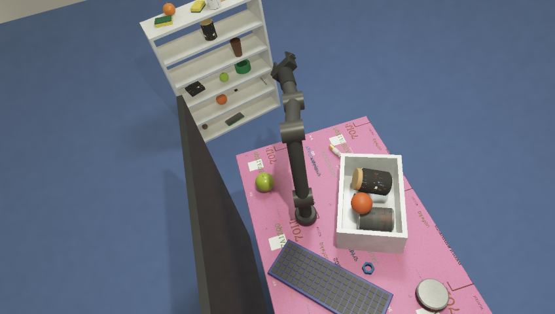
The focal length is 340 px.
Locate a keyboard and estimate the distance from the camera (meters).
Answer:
(328, 282), 1.026 meters

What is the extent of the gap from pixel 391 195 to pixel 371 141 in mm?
258

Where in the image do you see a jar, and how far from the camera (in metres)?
(372,181), 1.075 metres

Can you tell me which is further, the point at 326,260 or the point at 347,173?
the point at 347,173

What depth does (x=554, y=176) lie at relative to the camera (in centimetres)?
193.5

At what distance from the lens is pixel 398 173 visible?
1104 millimetres

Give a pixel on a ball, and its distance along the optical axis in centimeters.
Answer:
(361, 203), 103.6 centimeters

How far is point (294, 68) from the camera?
1107mm

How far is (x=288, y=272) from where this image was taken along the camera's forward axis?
3.476 feet

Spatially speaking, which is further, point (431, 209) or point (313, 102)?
point (313, 102)

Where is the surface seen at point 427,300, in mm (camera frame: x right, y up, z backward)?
(413, -397, -938)

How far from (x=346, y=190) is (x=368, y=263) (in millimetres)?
280

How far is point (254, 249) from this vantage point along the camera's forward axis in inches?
75.77

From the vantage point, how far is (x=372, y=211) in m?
1.080

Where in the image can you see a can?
[432, 295]

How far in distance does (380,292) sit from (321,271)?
18.1cm

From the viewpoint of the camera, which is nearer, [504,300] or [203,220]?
[203,220]

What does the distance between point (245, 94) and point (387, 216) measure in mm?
1651

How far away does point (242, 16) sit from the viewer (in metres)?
2.148

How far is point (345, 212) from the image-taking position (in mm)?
1172

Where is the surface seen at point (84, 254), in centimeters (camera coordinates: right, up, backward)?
(-117.0, -59.4, -206.2)
